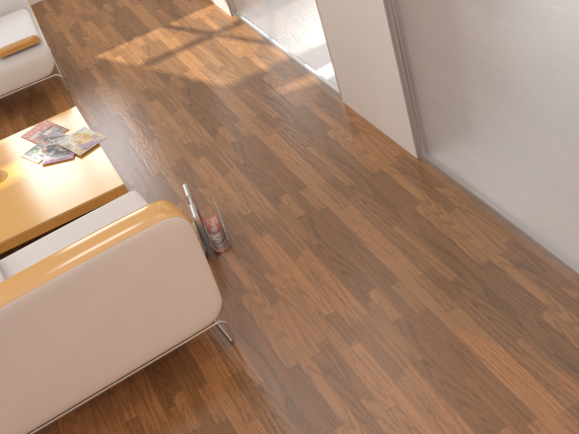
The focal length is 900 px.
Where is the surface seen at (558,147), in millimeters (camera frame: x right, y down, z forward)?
(850, -220, 2860)

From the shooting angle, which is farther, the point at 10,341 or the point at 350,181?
the point at 350,181

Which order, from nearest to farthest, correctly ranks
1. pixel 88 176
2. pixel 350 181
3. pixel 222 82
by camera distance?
pixel 350 181 < pixel 88 176 < pixel 222 82

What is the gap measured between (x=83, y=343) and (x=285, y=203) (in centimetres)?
128

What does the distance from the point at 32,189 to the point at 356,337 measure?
193 centimetres

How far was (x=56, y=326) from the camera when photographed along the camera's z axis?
2.85m

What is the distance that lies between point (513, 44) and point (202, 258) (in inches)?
48.2

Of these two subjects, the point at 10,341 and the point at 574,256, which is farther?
the point at 574,256

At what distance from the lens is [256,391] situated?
122 inches

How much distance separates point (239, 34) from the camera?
546 centimetres

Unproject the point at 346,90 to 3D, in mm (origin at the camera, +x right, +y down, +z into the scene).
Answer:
(277, -616, 4374)

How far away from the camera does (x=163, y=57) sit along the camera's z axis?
216 inches

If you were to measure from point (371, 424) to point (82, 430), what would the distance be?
1035 millimetres

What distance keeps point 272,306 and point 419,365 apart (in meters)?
0.66

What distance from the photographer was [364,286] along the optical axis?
338 cm

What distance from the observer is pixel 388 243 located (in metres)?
3.54

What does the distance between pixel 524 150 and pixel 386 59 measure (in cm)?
88

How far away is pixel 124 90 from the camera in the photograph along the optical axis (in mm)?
5261

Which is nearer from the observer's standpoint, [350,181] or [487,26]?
[487,26]

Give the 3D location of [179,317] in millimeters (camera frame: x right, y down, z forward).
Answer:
(-375, 345, 3085)

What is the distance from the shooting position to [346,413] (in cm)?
293

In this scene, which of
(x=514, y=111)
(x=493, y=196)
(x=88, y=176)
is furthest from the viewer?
(x=88, y=176)

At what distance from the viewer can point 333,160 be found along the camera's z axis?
4.10m
